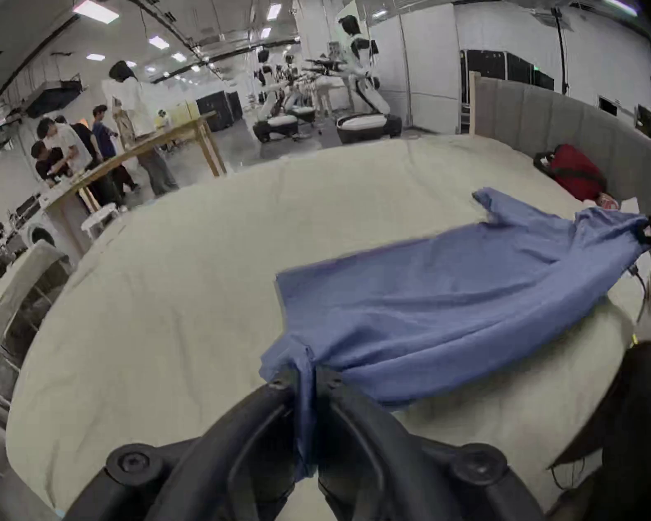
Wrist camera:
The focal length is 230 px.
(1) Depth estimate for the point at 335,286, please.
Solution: about 0.331 meters
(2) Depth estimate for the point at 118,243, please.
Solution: about 0.616 meters
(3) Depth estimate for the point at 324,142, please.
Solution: about 2.835 meters
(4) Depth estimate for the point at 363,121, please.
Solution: about 2.207 meters
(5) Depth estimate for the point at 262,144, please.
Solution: about 3.408 meters
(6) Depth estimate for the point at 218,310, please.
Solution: about 0.345 meters
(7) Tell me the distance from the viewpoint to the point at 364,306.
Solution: about 0.286 meters
